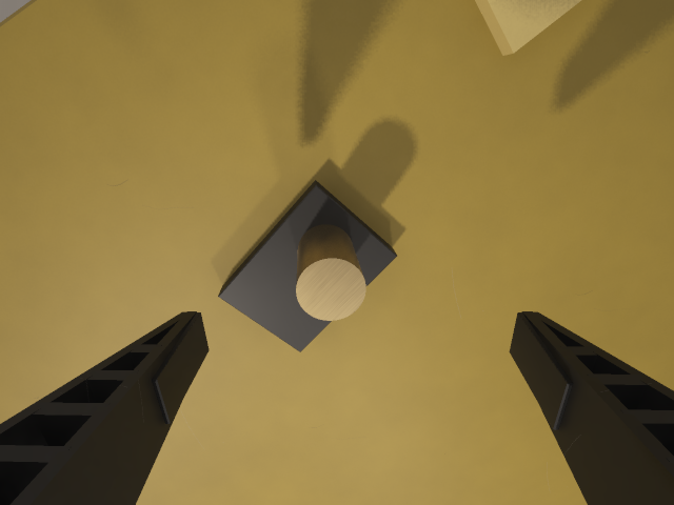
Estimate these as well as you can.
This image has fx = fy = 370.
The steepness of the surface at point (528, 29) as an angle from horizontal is 0 deg.
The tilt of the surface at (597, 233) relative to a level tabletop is 0 deg.
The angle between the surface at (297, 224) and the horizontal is 0 deg.
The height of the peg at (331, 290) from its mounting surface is 4cm.
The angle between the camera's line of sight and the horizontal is 68 deg.
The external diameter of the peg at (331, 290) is 3cm.
